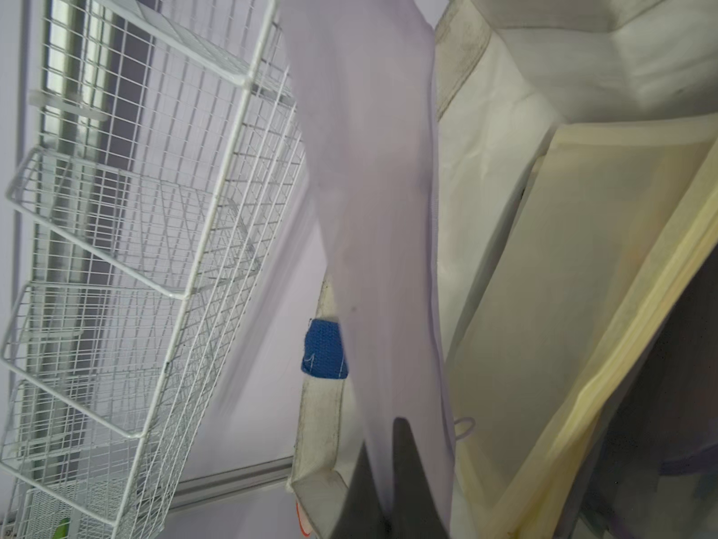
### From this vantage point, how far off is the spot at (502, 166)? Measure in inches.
8.4 inches

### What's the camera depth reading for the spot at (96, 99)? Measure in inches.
8.6 inches

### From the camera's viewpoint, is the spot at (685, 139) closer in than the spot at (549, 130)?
yes

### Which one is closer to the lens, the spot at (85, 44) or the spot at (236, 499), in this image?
the spot at (85, 44)

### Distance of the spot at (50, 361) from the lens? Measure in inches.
12.3 inches

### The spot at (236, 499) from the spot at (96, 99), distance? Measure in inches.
25.8 inches

